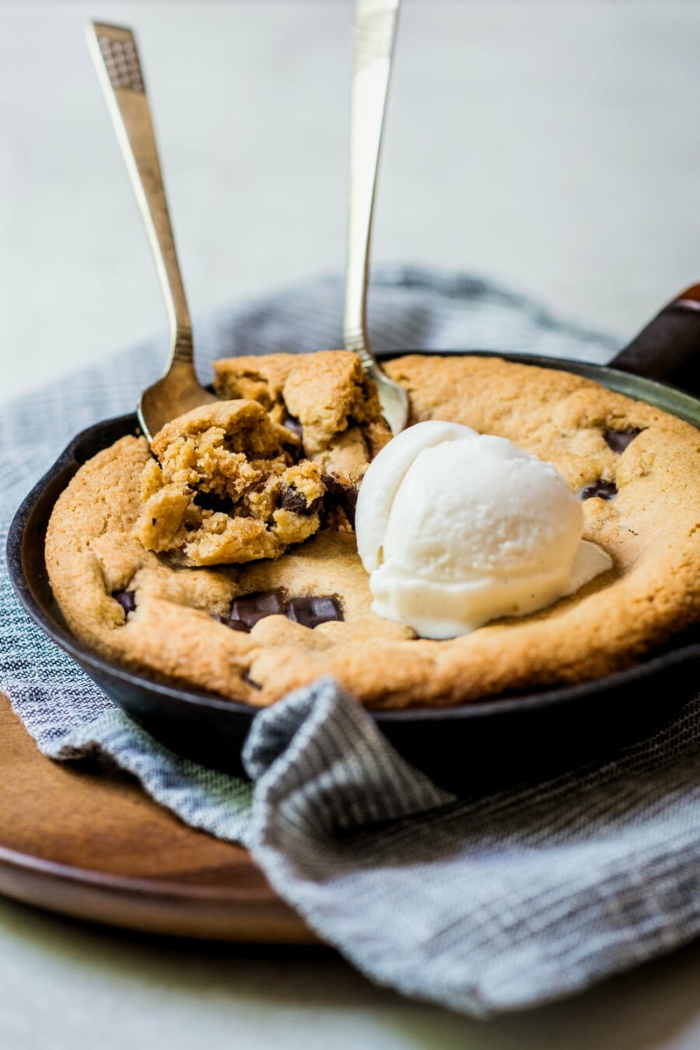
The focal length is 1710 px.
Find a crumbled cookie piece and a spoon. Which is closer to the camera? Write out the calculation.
Crumbled cookie piece: pixel (227, 488), depth ≈ 45.9 cm
Spoon: pixel (153, 218), depth ≈ 52.4 cm
Depths: 45.9 < 52.4
Closer: crumbled cookie piece
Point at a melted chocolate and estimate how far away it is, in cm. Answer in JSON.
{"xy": [280, 607], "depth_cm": 43.4}
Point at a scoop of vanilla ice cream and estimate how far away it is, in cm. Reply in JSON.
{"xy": [467, 531], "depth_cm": 41.8}
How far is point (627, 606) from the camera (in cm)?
40.1
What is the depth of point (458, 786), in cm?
38.8
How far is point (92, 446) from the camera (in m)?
0.497
